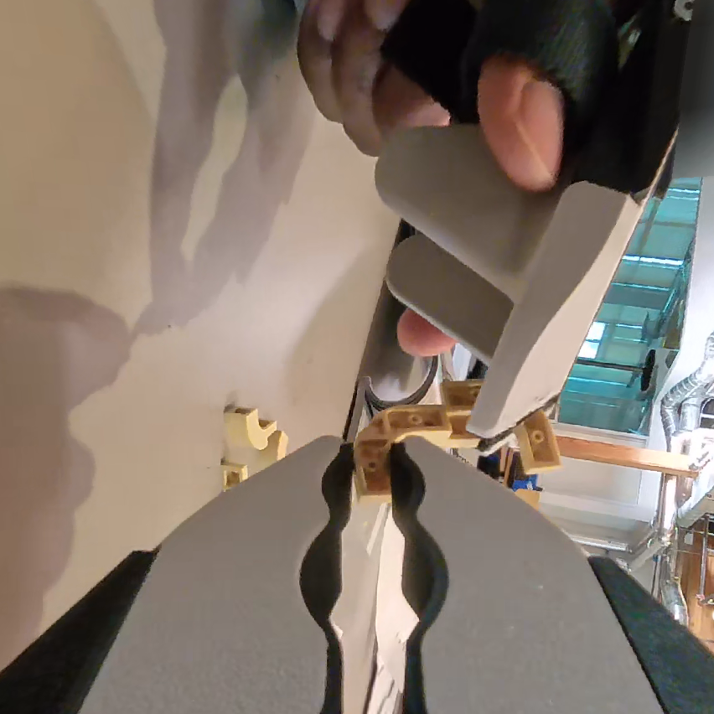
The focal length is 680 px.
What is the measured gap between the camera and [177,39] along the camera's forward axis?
6.79 inches

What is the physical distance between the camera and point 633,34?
0.541 feet

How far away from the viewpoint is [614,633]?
77 mm

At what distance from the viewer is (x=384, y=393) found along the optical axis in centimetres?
38.8

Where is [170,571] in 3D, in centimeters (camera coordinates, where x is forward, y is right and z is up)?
(8.8, -2.5, -3.0)

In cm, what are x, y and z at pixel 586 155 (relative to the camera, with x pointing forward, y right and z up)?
(15.2, 4.8, 3.9)

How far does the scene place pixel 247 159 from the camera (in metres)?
0.211

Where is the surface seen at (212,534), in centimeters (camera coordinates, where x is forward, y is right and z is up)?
(9.6, -2.1, -2.7)

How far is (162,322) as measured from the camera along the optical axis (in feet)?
0.571

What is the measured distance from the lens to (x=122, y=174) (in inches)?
6.12

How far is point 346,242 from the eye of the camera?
1.030ft

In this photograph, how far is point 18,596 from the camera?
0.129 m
